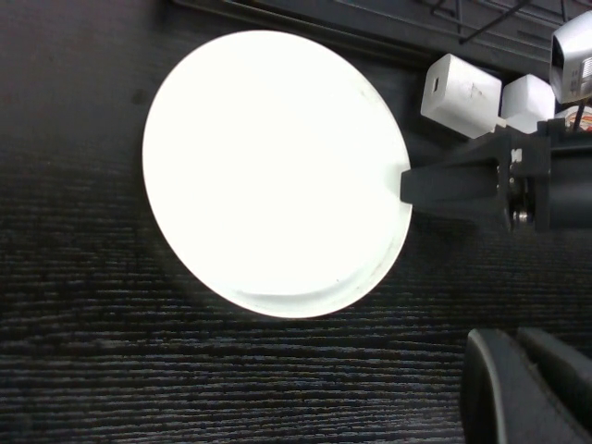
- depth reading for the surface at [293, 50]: 41 cm.
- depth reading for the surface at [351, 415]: 37 cm.
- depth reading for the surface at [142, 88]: 37 cm.
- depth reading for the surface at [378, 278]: 40 cm.
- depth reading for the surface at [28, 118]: 33 cm.
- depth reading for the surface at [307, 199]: 40 cm.
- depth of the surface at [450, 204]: 37 cm.
